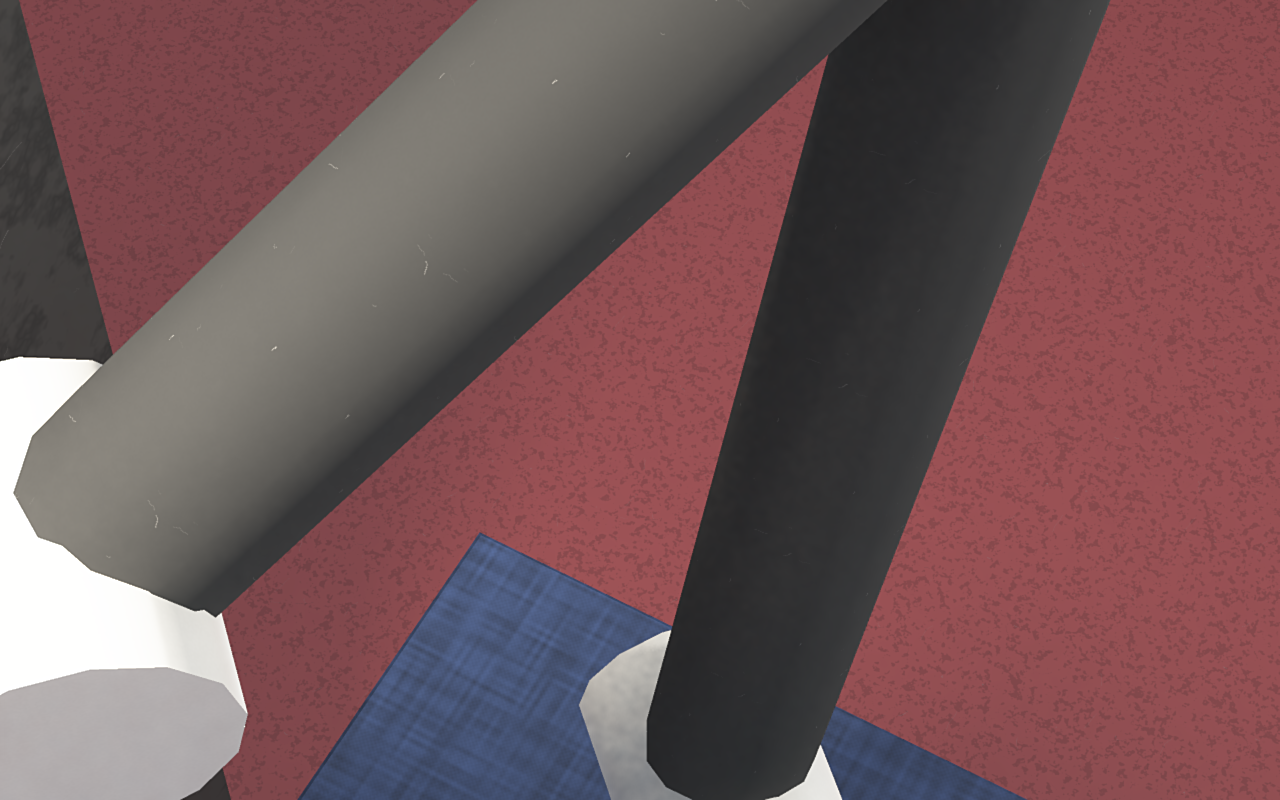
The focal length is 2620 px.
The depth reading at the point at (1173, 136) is 243.3 cm.
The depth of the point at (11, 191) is 105.5 cm.
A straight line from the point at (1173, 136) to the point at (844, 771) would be 148.6 cm long.
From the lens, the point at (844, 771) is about 106.1 cm away.
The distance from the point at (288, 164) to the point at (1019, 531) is 74.6 cm.
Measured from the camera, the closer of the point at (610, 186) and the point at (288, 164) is the point at (610, 186).
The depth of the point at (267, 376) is 53.7 cm.
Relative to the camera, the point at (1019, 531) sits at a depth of 219.2 cm.
